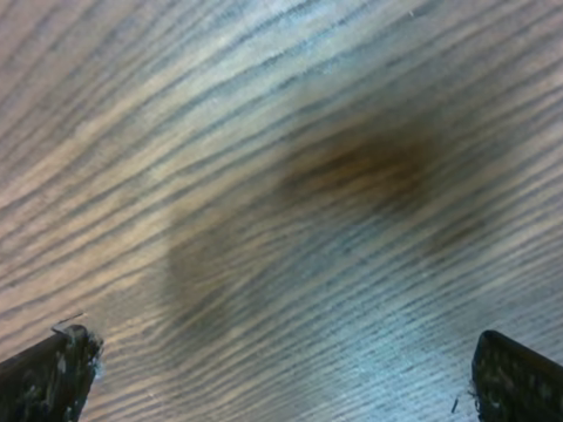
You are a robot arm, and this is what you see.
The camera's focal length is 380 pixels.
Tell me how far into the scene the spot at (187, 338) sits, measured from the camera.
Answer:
About 0.149 meters from the camera.
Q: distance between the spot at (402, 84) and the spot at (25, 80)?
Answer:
About 0.126 meters apart.
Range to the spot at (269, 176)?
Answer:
Depth: 0.127 meters.
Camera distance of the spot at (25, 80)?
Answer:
It's roughly 0.132 meters from the lens.
